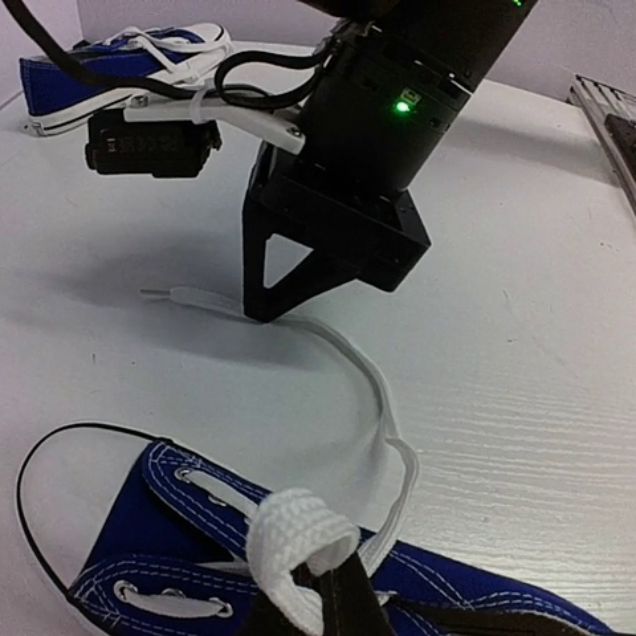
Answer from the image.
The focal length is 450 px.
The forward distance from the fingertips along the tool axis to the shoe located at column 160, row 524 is 3.0 centimetres.
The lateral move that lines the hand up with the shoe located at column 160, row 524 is 5.6 centimetres to the left.
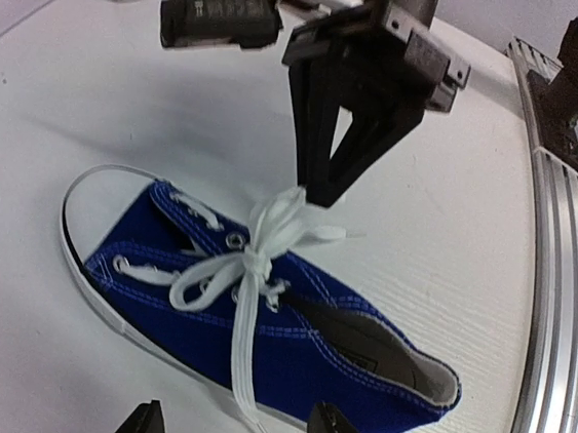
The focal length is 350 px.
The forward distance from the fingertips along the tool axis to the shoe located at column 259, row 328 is 7.2 centimetres.
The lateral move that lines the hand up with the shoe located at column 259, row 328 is 0.9 centimetres to the right.
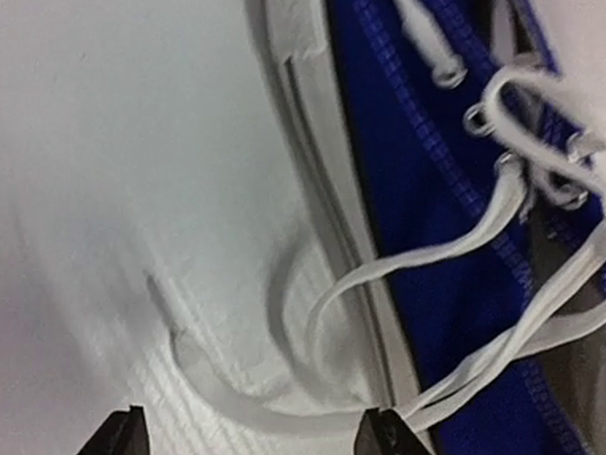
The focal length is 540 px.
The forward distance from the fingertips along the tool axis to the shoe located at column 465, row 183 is 7.6 centimetres.
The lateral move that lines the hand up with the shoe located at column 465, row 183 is 6.2 centimetres to the right.
